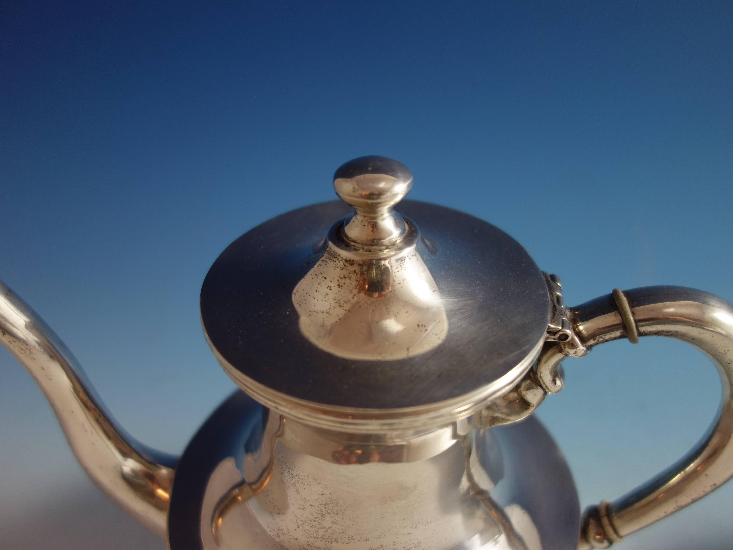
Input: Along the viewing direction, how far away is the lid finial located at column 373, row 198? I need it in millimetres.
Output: 188 millimetres from the camera.
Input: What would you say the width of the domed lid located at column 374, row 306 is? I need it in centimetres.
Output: Around 7.3 centimetres, I'd say.
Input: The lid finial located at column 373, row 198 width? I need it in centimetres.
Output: About 1.9 centimetres across.
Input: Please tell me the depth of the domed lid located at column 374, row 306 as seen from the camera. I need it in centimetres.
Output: The depth is 19.0 centimetres.
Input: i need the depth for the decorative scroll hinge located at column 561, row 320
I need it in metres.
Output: Roughly 0.204 metres from the viewpoint.
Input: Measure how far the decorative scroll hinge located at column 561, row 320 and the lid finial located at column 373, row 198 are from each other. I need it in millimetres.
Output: Close to 52 millimetres.
